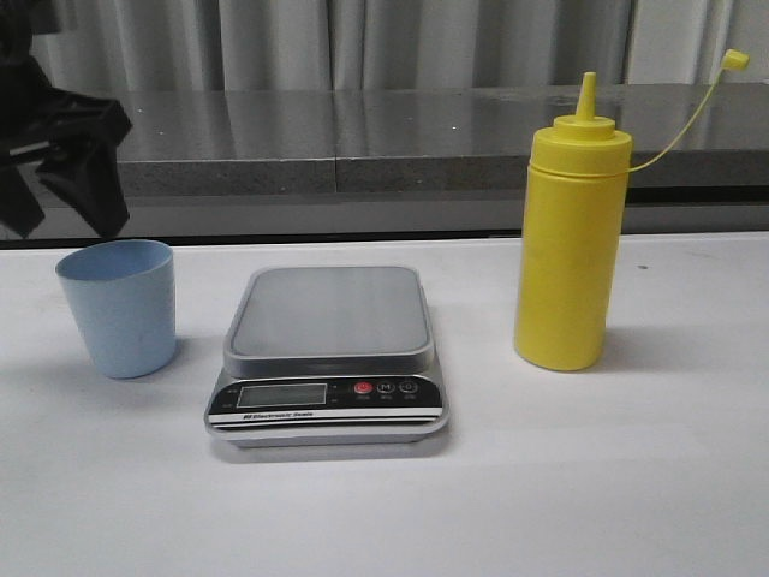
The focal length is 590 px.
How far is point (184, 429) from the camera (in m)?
0.37
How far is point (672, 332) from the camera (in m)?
0.47
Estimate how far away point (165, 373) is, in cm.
43.1
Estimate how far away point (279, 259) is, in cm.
63.4
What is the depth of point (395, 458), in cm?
34.7
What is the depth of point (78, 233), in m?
0.67
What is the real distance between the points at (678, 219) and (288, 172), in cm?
44.2
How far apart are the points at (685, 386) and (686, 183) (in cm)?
31.8
